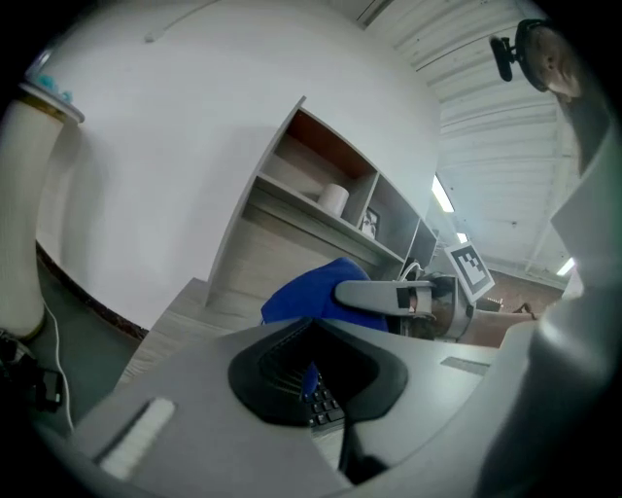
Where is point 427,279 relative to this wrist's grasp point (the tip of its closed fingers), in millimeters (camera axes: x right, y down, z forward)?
(124, -17, 28)

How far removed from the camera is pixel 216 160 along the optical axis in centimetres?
37.7

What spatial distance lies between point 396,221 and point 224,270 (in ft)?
2.484

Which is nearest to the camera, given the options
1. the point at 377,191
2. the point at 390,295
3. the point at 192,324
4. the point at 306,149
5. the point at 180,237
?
the point at 390,295

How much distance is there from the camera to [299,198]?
1.134ft

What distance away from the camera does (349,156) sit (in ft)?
1.345

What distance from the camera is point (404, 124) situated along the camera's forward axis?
2.134ft

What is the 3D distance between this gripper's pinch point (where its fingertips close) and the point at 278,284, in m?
0.422

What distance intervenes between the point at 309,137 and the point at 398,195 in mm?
381

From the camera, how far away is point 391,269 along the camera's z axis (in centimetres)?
59.3

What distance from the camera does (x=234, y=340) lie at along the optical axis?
0.222ft

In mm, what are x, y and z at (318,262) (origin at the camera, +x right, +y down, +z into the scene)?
(30, 56, 551)

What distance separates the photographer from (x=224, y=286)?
428mm

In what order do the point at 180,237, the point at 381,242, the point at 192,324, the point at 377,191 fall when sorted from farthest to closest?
the point at 381,242
the point at 377,191
the point at 180,237
the point at 192,324

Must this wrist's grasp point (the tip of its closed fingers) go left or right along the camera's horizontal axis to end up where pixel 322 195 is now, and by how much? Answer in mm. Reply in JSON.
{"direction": "right", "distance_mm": 28}

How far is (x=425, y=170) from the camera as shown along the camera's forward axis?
0.775 m

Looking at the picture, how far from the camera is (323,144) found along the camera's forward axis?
40.6 centimetres

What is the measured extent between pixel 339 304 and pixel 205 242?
443 millimetres

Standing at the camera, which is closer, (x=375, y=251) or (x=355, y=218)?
(x=355, y=218)

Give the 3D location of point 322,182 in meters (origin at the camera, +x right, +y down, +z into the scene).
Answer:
(0.042, -0.233, 0.497)

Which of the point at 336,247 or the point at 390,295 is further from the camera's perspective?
the point at 336,247

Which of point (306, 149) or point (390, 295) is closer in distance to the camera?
point (390, 295)

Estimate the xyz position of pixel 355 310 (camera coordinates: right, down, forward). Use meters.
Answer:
(0.047, 0.066, 0.142)

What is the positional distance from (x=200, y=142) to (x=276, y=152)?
0.263m

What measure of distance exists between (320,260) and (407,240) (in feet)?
1.291

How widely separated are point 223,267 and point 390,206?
0.705 meters

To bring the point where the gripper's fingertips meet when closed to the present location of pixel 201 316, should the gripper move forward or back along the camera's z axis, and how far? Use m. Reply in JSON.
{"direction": "forward", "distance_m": 0.150}
